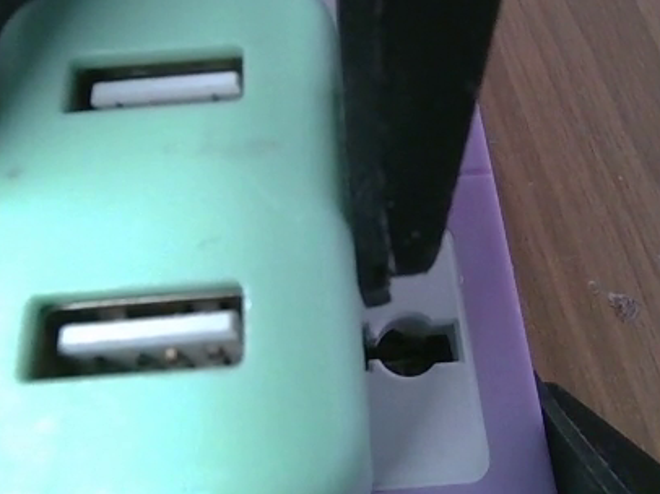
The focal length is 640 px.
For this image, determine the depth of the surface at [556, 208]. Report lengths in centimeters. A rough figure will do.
13

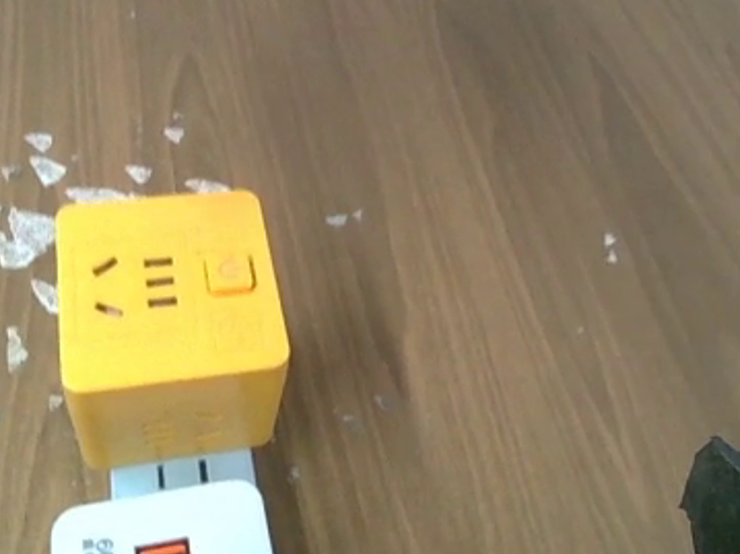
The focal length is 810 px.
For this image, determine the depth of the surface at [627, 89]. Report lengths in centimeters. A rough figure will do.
43

